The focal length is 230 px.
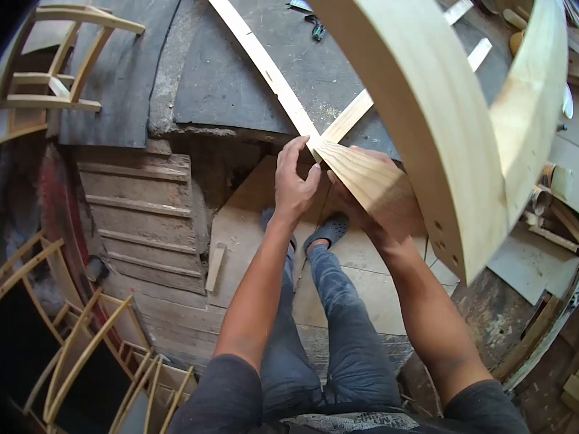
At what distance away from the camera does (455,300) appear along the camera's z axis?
1113 millimetres

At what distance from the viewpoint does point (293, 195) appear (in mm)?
356

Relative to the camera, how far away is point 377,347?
466mm

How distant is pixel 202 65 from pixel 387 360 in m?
0.92

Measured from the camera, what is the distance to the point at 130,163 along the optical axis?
669mm

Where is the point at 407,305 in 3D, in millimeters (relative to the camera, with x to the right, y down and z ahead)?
(165, 126, 270)

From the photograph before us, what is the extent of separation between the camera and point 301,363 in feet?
1.46

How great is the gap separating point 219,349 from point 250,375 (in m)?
0.08

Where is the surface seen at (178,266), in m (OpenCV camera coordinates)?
(-0.556, 0.243, 1.007)

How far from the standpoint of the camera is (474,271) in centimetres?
9.8

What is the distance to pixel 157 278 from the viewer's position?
3.547 feet

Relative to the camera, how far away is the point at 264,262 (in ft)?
1.15

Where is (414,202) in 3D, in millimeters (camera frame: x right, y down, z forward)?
(78, -9, 126)

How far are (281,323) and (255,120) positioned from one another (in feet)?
1.71

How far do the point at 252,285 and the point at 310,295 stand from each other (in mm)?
894

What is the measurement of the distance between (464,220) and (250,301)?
0.31 metres

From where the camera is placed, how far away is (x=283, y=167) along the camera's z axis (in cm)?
36.2
